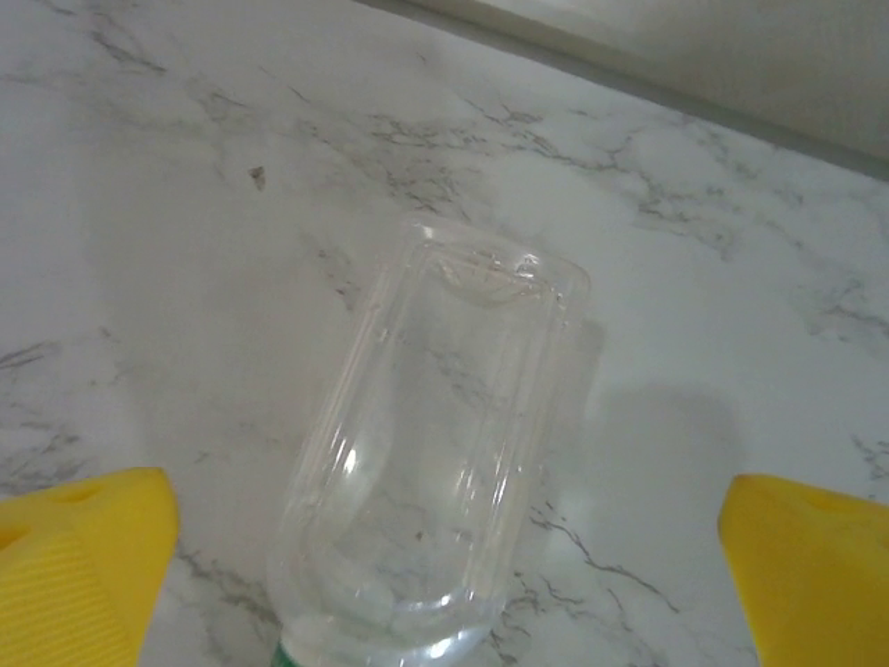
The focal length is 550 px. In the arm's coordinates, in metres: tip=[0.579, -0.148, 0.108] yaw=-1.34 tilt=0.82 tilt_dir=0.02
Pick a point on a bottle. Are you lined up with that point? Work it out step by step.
Bottle: pixel (406, 503)
Spot straight below the gripper: (387, 494)
Offset right in the image ≈ 0.006 m
Offset up in the image ≈ -0.004 m
Image right, in the arm's axes = (cos(yaw), sin(yaw)) = (cos(-1.34), sin(-1.34)) = (0.229, -0.973)
Image up, in the arm's axes = (-sin(yaw), cos(yaw)) = (0.973, 0.229)
Move = offset right * image right + offset up * image up = 0.006 * (0.229, -0.973) + (-0.004) * (0.973, 0.229) = (-0.003, -0.007) m
Target = tip + move = (0.579, -0.148) + (-0.003, -0.007) = (0.576, -0.155) m
Distance to move = sqrt((-0.003)^2 + (-0.007)^2) = 0.008 m
Lined up (within 0.02 m)? 0.008 < 0.02, so yes
